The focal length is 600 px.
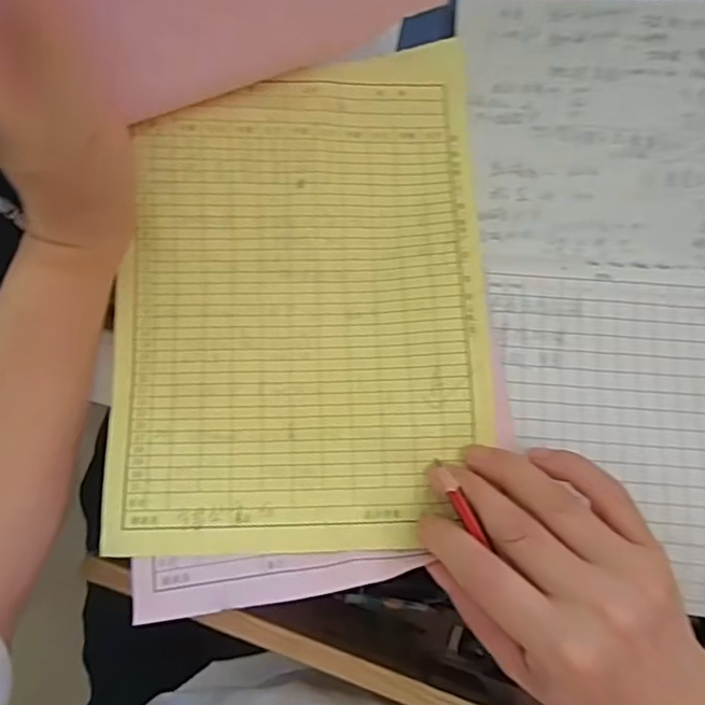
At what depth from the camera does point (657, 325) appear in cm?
32.9

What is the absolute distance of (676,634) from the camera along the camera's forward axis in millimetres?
265

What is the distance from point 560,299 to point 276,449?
168 mm

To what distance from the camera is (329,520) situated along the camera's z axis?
305mm

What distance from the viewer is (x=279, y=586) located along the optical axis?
291mm

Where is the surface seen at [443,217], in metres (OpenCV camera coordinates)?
(0.050, -0.075, 0.335)

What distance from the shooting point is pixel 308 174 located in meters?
0.328

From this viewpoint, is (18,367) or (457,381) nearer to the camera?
(18,367)

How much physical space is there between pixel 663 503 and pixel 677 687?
0.261ft

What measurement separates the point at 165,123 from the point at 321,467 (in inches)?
7.85

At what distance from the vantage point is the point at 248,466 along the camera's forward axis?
1.005 feet

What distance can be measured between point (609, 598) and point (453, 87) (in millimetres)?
269

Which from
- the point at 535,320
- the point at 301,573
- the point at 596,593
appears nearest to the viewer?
the point at 596,593

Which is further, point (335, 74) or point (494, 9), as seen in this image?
point (494, 9)

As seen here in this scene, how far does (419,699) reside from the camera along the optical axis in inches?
13.69

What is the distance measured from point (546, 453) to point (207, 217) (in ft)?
0.685

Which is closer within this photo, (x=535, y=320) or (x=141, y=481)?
(x=141, y=481)

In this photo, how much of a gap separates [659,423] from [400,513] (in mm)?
137

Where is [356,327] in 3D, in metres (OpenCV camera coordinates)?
(0.001, -0.014, 0.326)

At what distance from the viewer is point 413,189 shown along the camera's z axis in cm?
33.8

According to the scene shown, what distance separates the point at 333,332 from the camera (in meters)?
0.325

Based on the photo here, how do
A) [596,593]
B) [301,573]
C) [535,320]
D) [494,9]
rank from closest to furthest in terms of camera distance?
[596,593] < [301,573] < [535,320] < [494,9]

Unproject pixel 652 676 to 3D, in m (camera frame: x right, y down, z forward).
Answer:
(0.120, 0.130, 0.262)
